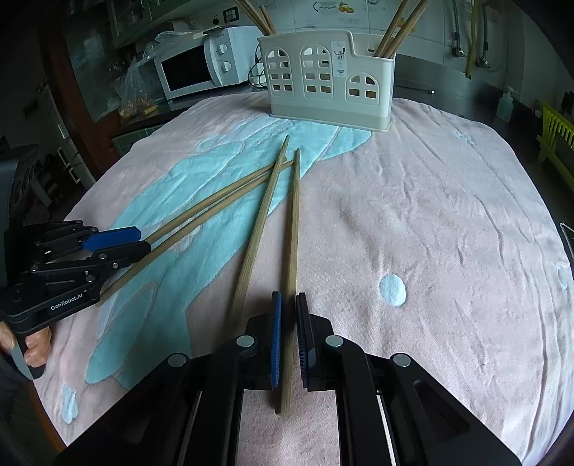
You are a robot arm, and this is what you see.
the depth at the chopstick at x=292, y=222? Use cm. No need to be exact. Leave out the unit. 17
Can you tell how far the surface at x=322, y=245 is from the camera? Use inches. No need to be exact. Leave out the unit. 6
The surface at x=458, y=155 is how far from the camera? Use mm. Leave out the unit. 211
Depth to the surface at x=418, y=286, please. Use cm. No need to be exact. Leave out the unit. 12
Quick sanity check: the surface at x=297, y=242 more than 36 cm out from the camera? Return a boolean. False
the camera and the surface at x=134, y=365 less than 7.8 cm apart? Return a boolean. False
